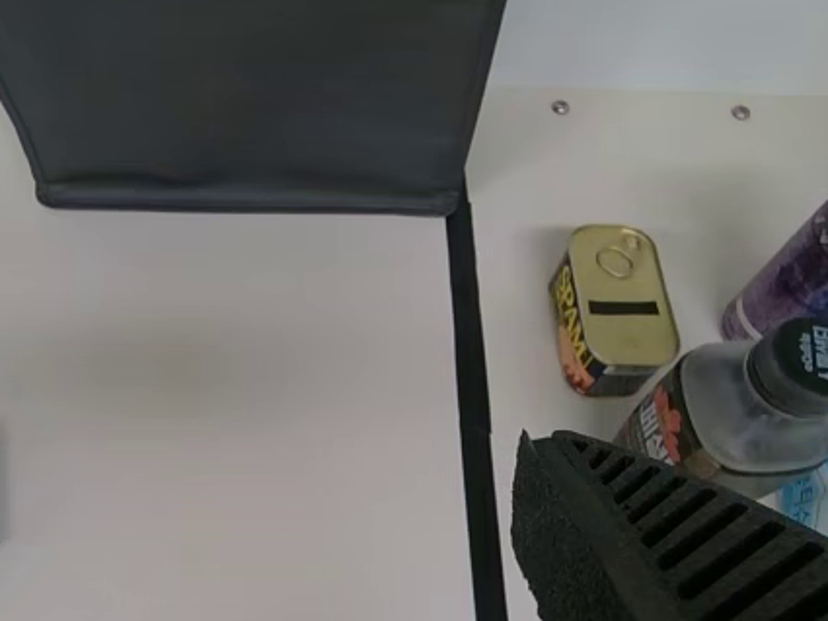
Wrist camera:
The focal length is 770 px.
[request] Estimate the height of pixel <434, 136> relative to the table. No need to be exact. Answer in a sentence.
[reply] It's 7 cm up.
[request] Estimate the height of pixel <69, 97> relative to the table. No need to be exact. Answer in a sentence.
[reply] It's 10 cm up.
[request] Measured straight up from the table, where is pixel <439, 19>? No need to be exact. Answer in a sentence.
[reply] It's 15 cm up.
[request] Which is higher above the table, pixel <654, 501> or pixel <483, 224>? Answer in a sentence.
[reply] It's pixel <654, 501>.
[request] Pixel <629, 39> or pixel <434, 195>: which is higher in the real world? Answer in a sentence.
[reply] It's pixel <629, 39>.
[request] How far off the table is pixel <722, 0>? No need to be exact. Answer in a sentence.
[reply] Its height is 8 cm.
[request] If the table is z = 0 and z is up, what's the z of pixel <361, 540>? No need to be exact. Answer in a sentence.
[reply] It's 0 cm up.
